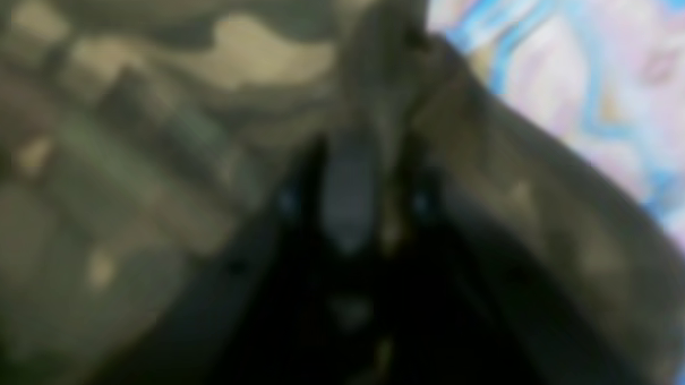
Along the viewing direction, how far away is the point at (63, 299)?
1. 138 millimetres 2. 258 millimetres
1. 138 millimetres
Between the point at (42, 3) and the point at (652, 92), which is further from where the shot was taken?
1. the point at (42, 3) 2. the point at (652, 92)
2. the point at (652, 92)
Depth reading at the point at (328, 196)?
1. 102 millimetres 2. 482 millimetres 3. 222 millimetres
1. 102 millimetres
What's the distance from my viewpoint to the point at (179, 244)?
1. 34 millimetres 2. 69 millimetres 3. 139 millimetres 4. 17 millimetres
3. 139 millimetres
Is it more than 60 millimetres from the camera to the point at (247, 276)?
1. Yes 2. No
1. Yes
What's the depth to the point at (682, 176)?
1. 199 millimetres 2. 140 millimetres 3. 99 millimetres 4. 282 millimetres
1. 199 millimetres
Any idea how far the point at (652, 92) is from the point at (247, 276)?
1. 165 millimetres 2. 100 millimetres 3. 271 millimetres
1. 165 millimetres
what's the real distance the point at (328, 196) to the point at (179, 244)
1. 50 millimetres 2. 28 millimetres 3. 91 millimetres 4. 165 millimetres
1. 50 millimetres
